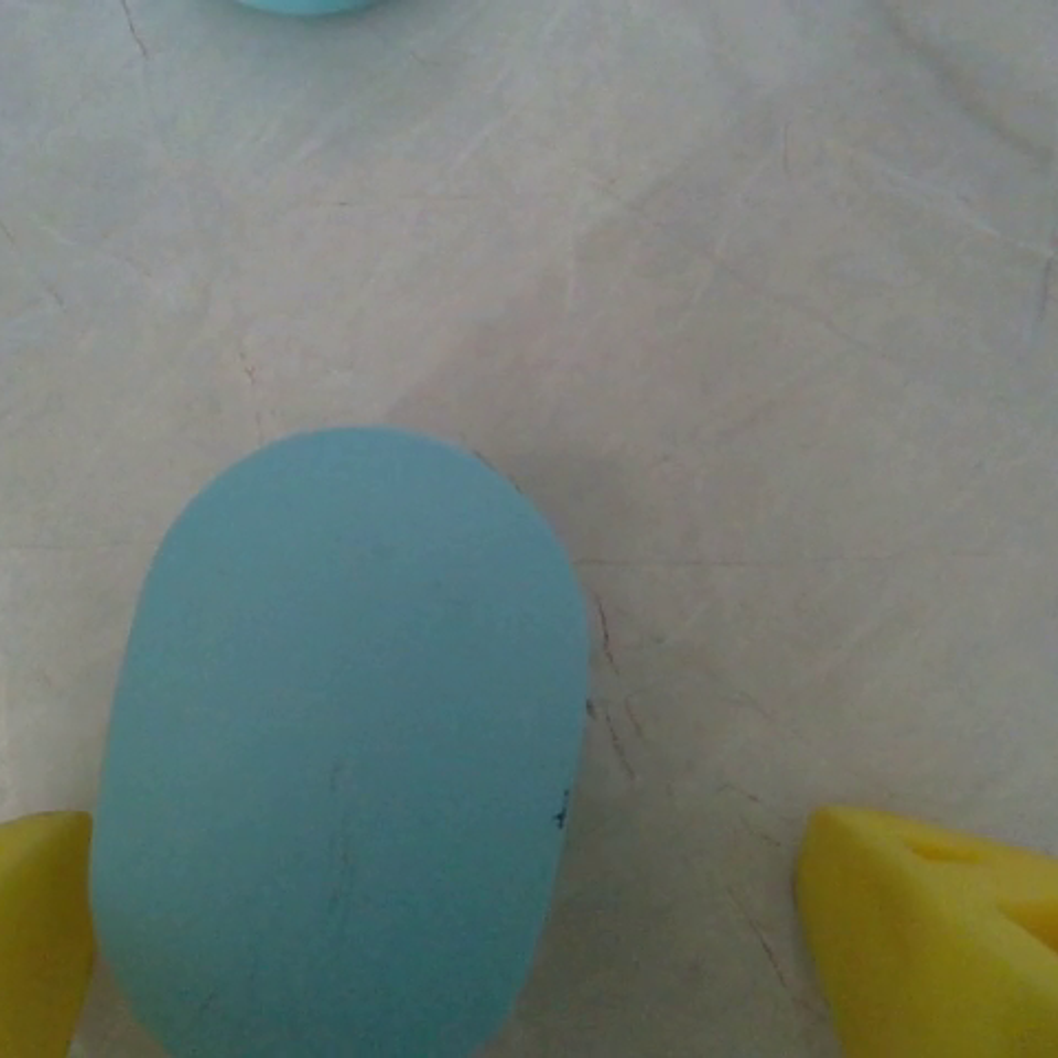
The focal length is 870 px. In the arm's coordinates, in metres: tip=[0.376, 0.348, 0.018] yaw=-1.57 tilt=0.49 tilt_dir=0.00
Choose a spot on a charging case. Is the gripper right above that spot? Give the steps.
Charging case: at (340, 739)
Where the gripper would land: (448, 858)
Error right in the picture ≈ -0.009 m
Error up in the picture ≈ 0.017 m
Picture right, in the arm's axes = (cos(yaw), sin(yaw)) = (cos(-1.57), sin(-1.57)) = (0.001, -1.000)
Picture up, in the arm's axes = (-sin(yaw), cos(yaw)) = (1.000, 0.001)
Move = error right × picture right + error up × picture up = -0.009 × (0.001, -1.000) + 0.017 × (1.000, 0.001) = (0.017, 0.009) m
New position = tip + move = (0.376, 0.348) + (0.017, 0.009) = (0.393, 0.357) m
Length of the move = √(0.017² + 0.009²) = 0.019 m
Lined up (within 0.02 m)? 0.019 < 0.02, so yes
